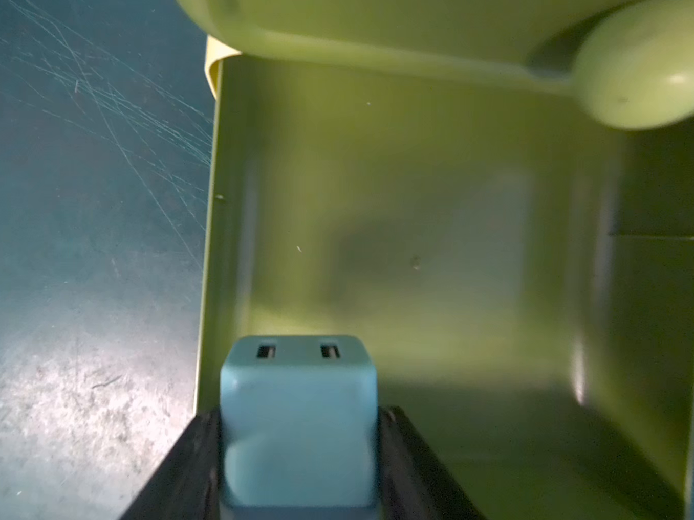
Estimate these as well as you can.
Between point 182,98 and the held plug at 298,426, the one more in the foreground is the held plug at 298,426.
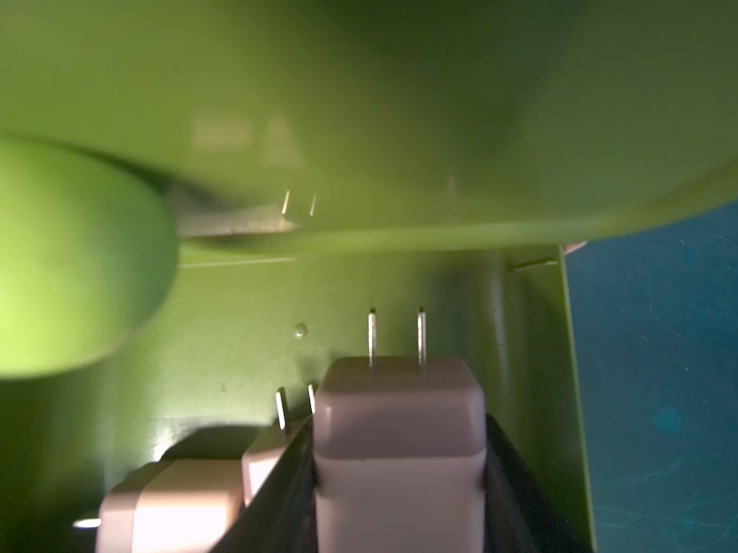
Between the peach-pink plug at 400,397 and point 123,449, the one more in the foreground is the peach-pink plug at 400,397.
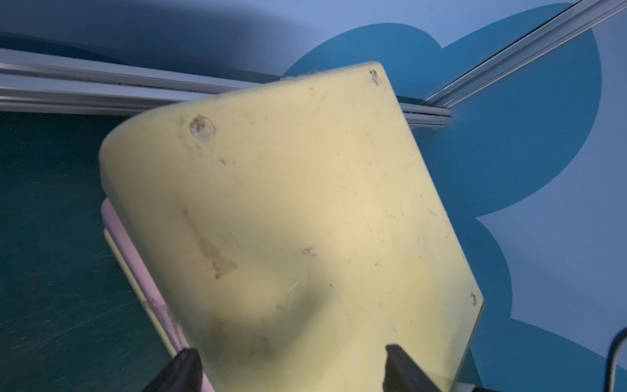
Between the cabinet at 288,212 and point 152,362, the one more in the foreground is the cabinet at 288,212.
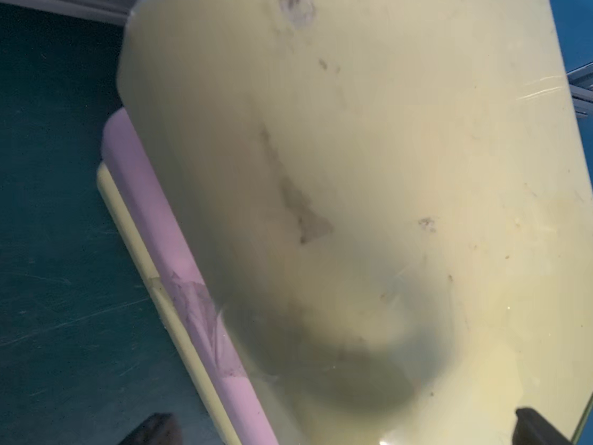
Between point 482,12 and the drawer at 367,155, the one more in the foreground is the drawer at 367,155.
